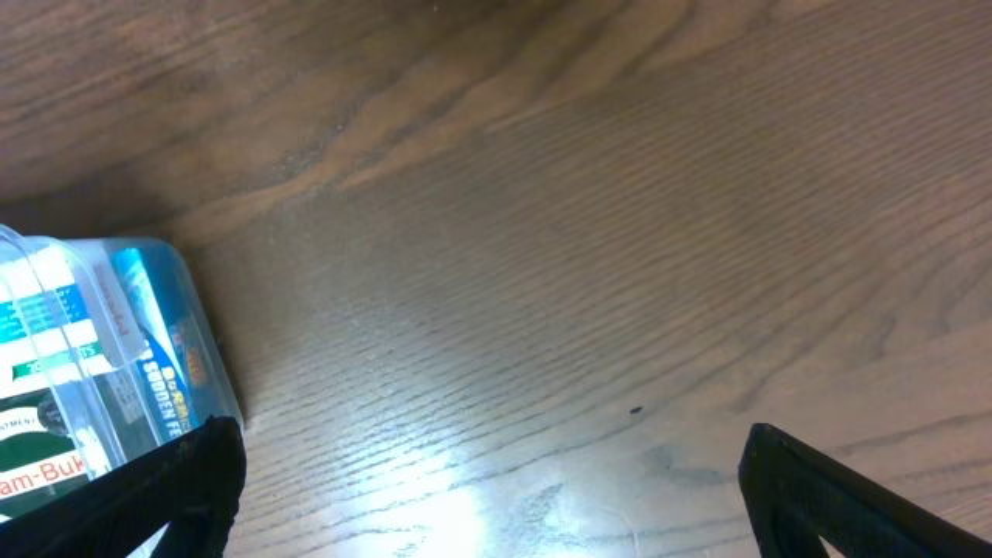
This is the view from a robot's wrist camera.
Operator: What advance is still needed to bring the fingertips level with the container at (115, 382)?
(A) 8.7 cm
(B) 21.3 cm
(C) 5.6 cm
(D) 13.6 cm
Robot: A
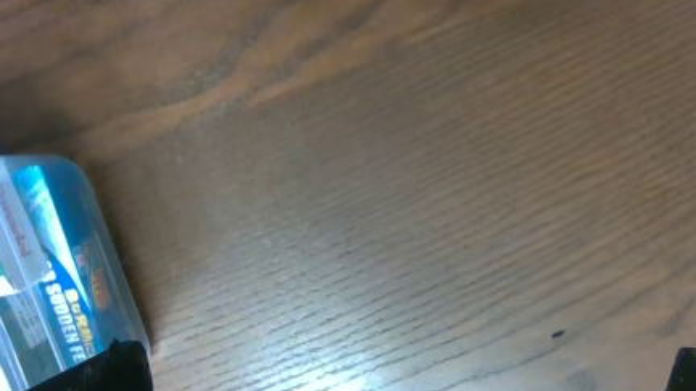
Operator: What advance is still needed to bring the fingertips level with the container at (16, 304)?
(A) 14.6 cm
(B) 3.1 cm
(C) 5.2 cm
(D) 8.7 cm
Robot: D
